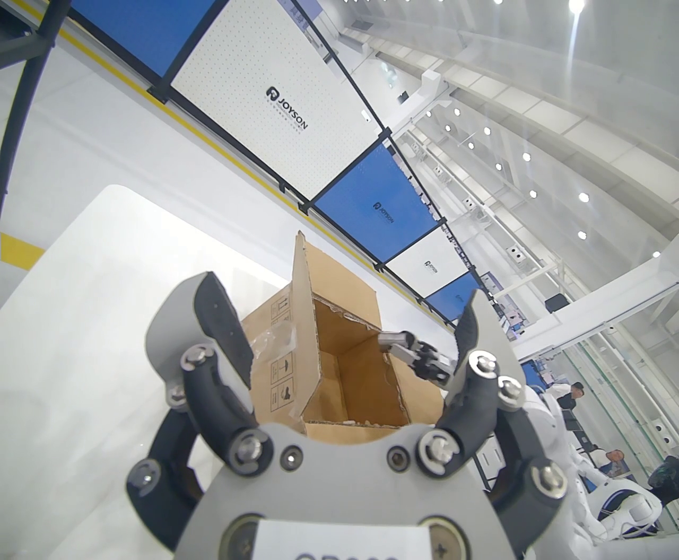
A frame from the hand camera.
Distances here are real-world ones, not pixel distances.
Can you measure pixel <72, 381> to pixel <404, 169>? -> 2.80 meters
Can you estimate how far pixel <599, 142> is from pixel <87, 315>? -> 6.30 meters
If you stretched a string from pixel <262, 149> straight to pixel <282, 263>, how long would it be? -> 1.09 meters
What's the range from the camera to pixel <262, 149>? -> 2.18 meters
